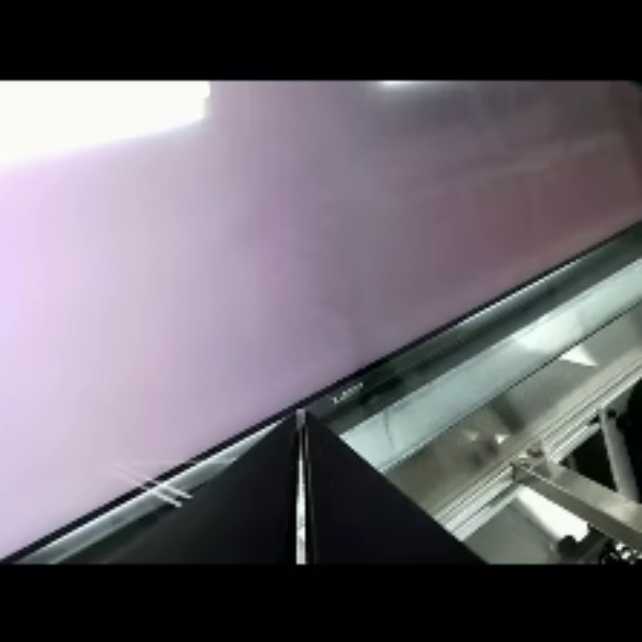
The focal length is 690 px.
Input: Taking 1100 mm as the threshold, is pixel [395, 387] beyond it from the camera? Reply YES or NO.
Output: NO
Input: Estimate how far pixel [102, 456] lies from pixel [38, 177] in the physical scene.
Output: ~152 mm
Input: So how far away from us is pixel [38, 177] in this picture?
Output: ~351 mm
